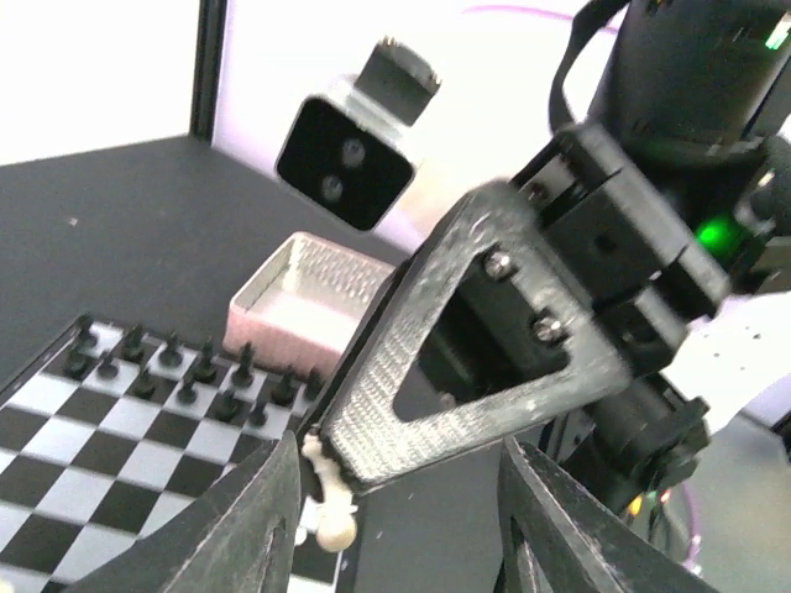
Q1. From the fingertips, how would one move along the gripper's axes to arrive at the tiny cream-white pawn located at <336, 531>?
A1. Move the gripper 1.3 cm left, 1.7 cm down and 0.2 cm back.

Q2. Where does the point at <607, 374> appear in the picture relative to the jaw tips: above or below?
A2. The point at <607, 374> appears above the jaw tips in the picture.

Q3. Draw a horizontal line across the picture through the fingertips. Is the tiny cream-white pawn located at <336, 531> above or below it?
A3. The tiny cream-white pawn located at <336, 531> appears below the fingertips in the picture.

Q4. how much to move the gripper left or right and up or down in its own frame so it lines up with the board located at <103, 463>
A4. To center the board located at <103, 463> on the tool axis, the gripper moves 20.1 cm left and 16.8 cm down.

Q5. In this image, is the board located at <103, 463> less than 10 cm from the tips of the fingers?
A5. No

